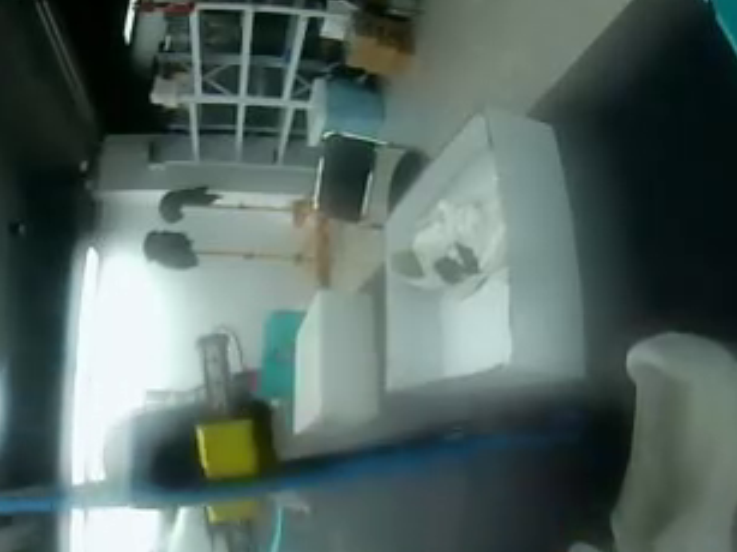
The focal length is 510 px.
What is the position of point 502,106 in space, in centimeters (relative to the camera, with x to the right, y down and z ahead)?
(63.1, -76.8, 214.9)

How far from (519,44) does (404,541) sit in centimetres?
196.0

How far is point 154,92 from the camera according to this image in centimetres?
383.4

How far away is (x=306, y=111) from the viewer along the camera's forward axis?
4.67 metres

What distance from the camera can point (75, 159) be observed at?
185.94 inches

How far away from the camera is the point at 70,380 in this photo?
4.09 meters

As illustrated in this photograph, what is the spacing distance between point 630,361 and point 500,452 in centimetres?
37.6

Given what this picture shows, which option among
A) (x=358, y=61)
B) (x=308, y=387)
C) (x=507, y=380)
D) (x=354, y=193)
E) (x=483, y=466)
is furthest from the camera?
(x=358, y=61)

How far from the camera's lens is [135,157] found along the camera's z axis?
499.1cm

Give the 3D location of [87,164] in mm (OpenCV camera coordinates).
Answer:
(-2882, -1341, 4782)

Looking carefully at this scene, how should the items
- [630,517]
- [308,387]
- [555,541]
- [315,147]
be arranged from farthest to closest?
[315,147] > [308,387] > [555,541] > [630,517]

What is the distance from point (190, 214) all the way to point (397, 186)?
3682 millimetres

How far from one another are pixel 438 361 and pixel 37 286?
478.9 centimetres

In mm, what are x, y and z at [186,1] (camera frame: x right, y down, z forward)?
(-999, -1838, 2796)

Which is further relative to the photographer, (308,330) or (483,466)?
(308,330)

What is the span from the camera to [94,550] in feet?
12.17

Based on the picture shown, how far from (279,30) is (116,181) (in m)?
2.46

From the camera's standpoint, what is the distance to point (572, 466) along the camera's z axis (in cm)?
48.4

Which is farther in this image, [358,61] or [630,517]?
[358,61]

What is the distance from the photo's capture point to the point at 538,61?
1849 millimetres

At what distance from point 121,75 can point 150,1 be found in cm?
243.8

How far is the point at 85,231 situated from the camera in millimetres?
4559

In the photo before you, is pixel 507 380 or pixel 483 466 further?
pixel 483 466
